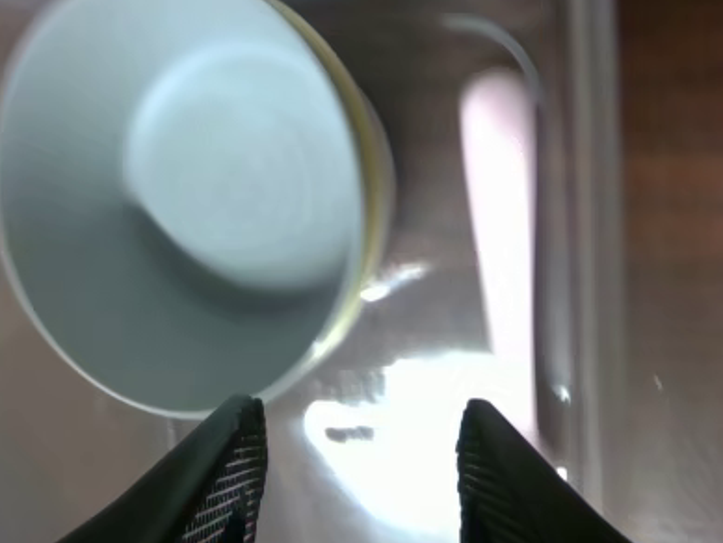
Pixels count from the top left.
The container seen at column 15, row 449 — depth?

295 mm

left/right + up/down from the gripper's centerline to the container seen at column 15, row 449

168 mm to the left, 151 mm down

